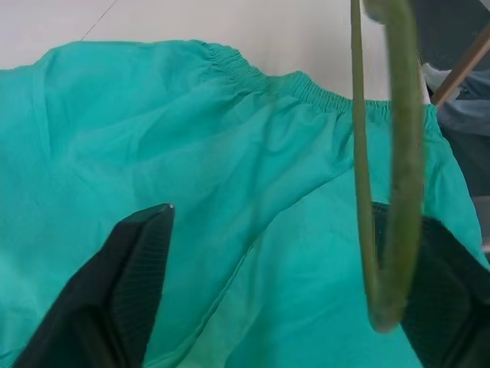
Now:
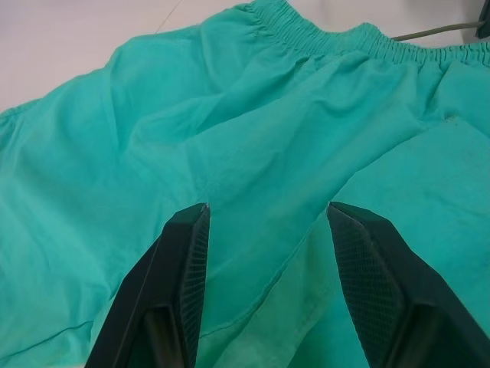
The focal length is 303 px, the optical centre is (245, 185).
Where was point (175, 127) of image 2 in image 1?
[117, 146]
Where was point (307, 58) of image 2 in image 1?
[248, 92]
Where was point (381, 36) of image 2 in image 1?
[311, 83]
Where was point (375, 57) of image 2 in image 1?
[305, 102]
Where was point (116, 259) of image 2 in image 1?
[52, 282]
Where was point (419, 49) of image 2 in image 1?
[340, 98]
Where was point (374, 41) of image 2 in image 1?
[305, 87]
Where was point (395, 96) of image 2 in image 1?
[318, 143]
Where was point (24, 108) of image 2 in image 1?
out of view
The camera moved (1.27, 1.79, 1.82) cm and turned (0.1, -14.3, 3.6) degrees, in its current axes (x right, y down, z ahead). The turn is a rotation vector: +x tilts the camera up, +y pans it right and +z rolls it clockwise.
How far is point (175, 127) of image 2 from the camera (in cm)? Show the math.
Match in image 1: (117, 146)
Lens distortion: small
With the camera's turn undone = (117, 146) rotated by (-0.1, 14.3, -3.6) degrees = (197, 154)
Shift in y = 154 - 127 = 27 px
Pixels from centre = 154 - 185 = -31 px
Depth = (focal length * move down - pixels from centre * move ahead) / shift = (303 * 1.79 - (-31) * 1.82) / 27 = (542.37 - (-56.42)) / 27 = 598.79 / 27 = 22.2 cm
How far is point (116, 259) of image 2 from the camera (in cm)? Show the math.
Match in image 1: (52, 282)
Lens distortion: small
With the camera's turn undone = (52, 282) rotated by (-0.1, 14.3, -3.6) degrees = (151, 280)
Shift in x = 151 - 116 = 35 px
Pixels from centre = 151 - 245 = -94 px
Depth = (focal length * move right - pixels from centre * move ahead) / shift = (303 * 1.27 - (-94) * 1.82) / 35 = (384.81 - (-171.08)) / 35 = 555.89 / 35 = 15.9 cm
